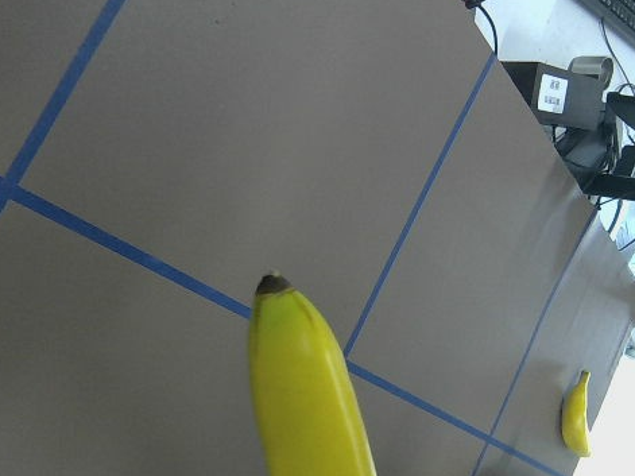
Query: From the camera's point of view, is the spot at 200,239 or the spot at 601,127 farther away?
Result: The spot at 601,127.
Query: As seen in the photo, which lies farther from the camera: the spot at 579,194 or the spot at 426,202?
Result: The spot at 579,194.
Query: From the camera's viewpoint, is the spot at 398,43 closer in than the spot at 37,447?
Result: No.
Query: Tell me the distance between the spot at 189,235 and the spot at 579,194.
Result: 69.6 cm.
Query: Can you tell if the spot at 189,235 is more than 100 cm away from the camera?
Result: No.
